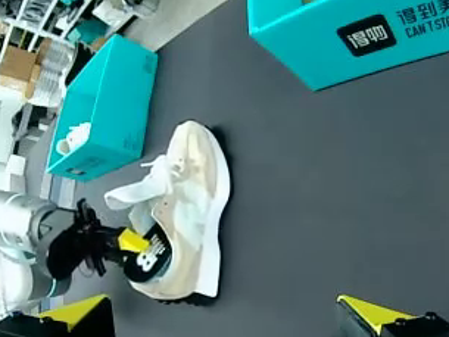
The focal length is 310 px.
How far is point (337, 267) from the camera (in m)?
0.329
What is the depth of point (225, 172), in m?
0.467
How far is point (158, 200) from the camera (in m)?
0.415
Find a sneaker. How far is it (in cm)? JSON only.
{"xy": [183, 194], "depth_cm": 43.5}
